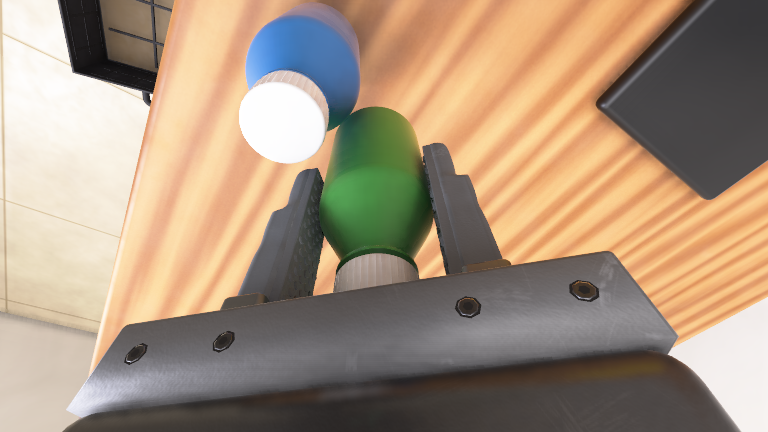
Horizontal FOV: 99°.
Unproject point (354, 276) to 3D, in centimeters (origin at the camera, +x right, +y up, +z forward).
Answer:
(-0.8, -1.7, 9.4)

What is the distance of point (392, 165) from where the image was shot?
0.408 ft

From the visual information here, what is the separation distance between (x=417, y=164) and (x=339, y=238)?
48mm

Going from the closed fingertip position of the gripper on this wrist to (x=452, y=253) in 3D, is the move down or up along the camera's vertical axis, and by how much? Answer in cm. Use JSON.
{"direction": "down", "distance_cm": 3.0}

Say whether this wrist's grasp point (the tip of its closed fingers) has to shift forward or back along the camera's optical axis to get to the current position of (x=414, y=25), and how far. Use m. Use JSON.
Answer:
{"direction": "forward", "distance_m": 0.069}

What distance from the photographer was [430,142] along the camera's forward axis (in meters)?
0.274

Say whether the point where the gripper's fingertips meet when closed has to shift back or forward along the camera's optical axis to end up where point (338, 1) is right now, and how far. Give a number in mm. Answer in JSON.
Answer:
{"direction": "forward", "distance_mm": 58}

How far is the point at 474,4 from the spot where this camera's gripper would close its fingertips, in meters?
0.151

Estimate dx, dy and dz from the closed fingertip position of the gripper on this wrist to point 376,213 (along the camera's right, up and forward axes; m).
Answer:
(0.002, -0.018, -0.041)

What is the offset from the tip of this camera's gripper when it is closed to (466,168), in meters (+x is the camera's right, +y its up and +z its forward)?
(0.078, 0.023, 0.138)

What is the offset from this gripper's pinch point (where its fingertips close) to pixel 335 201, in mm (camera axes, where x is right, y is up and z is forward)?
(-13, -14, -32)

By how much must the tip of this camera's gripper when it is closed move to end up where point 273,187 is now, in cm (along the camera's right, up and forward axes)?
(-9.3, 0.6, 13.6)

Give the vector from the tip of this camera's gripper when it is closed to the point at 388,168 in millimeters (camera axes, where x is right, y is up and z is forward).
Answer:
(6, -2, -31)

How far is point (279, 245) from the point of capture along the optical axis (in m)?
0.110

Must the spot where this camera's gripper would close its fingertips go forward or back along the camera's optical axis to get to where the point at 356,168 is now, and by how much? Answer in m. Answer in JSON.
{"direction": "back", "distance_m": 0.030}

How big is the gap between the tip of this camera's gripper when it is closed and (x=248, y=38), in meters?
0.148

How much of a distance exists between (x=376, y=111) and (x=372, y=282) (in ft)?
0.344

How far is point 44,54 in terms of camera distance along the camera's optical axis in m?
0.887

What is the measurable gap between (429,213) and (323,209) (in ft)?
0.135

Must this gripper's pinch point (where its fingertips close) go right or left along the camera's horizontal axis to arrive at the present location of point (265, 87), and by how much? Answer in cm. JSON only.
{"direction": "left", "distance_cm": 3.4}
